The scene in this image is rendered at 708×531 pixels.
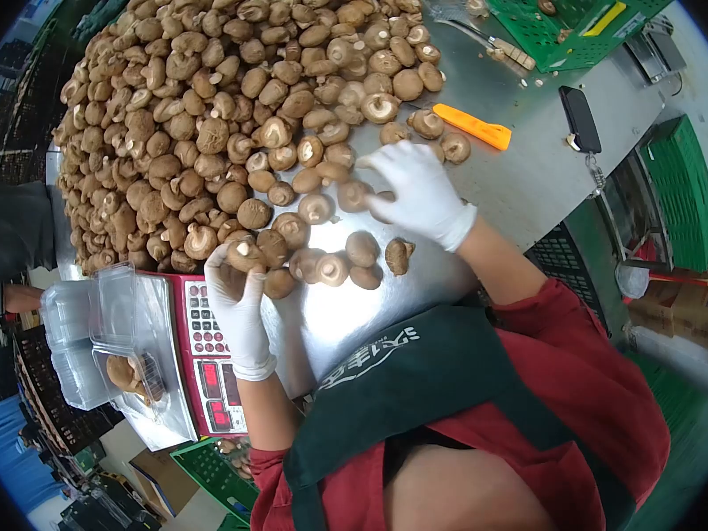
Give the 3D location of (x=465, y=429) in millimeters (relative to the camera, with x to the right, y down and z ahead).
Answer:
(86, 126, 168)

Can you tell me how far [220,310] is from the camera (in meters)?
0.276

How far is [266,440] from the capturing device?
0.292 metres

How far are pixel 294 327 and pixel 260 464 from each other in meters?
0.262

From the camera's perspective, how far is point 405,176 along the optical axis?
0.899 feet

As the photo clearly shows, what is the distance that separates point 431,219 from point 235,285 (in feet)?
0.790

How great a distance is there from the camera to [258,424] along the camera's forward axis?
0.293 metres

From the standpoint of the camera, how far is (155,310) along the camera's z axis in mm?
322

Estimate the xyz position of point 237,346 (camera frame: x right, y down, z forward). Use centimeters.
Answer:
(-13.2, 9.2, 27.9)

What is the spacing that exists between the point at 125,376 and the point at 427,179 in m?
0.501

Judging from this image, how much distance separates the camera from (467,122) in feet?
1.118

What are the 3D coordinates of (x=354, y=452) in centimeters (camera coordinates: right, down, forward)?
(0.1, 15.8, 19.1)

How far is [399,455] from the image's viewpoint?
0.594ft

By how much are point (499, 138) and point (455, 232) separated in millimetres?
201

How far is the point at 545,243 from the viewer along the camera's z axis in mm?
736

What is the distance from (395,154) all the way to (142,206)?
0.374 m

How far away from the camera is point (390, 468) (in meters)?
0.176
